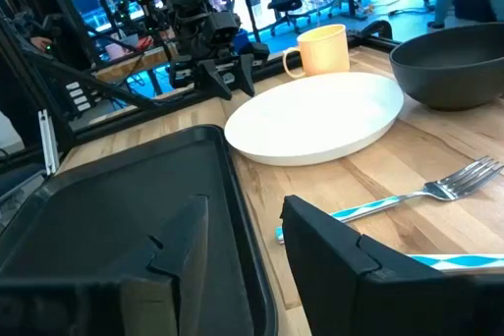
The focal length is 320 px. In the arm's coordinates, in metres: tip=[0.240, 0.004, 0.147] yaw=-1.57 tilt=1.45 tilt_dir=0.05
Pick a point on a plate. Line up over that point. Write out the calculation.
Plate: at (316, 118)
Going straight down, the gripper lands: below the picture
Error right in the picture ≈ 0.087 m
Error up in the picture ≈ 0.382 m
Picture right, in the arm's axes = (cos(yaw), sin(yaw)) = (cos(-1.57), sin(-1.57)) = (0.001, -1.000)
Picture up, in the arm's axes = (-sin(yaw), cos(yaw)) = (1.000, 0.001)
Move = error right * picture right + error up * picture up = 0.087 * (0.001, -1.000) + 0.382 * (1.000, 0.001) = (0.382, -0.087) m
New position = tip + move = (0.240, 0.004) + (0.382, -0.087) = (0.622, -0.083) m
Length of the move = sqrt(0.382^2 + (-0.087)^2) = 0.392 m
Already lined up (within 0.02 m)? 0.392 >= 0.02, so no
